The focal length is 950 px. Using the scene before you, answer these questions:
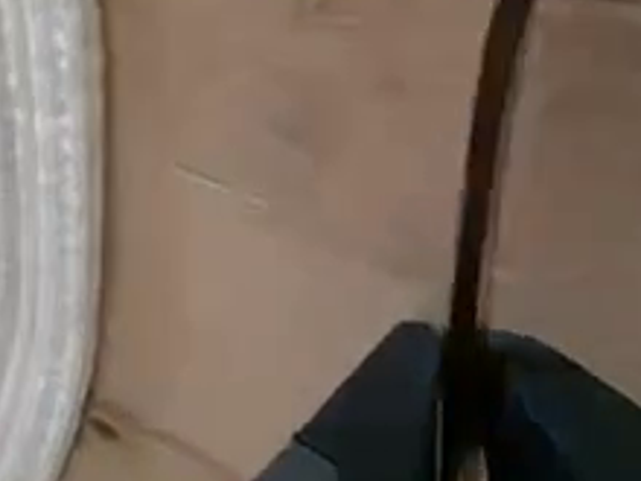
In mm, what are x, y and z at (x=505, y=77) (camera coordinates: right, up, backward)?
(18, 16, -89)

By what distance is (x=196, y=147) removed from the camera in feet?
0.376

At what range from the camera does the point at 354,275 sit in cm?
11.1

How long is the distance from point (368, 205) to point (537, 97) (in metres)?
0.024

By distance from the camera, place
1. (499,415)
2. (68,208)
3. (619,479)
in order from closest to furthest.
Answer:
(619,479) < (499,415) < (68,208)

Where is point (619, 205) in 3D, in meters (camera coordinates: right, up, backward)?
(0.029, 0.003, -0.089)

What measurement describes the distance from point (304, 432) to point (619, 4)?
4.5 cm

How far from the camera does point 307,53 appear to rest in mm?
100

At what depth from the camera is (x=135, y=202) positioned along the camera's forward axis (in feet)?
0.410

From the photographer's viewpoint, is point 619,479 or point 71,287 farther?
point 71,287

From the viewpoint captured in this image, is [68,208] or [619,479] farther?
[68,208]

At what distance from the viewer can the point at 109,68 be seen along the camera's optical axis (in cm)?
11.6

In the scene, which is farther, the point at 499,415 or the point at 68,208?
the point at 68,208

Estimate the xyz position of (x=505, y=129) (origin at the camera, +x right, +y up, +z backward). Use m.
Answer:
(0.018, 0.011, -0.092)

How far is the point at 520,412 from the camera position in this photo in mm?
86

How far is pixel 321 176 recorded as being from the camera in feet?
0.350

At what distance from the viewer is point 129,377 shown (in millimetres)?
143

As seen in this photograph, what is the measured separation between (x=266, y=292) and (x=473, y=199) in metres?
0.033

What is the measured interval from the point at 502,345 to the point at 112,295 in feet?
0.202

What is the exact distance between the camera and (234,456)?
0.139 m

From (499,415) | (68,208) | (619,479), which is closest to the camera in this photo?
(619,479)

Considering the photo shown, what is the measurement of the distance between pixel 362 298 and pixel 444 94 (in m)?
0.029
